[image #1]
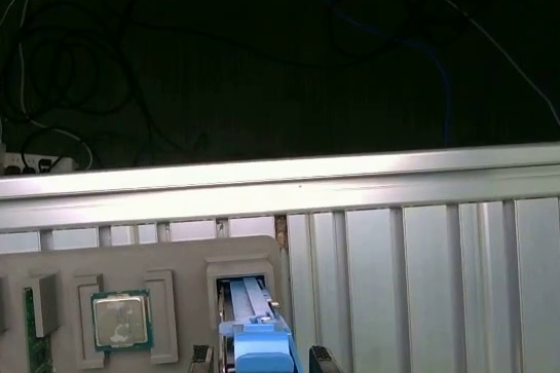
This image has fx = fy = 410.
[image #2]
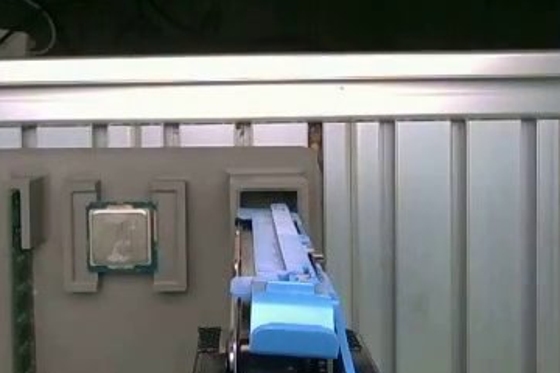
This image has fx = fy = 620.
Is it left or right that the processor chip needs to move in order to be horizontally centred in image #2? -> Right
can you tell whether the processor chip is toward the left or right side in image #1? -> Left
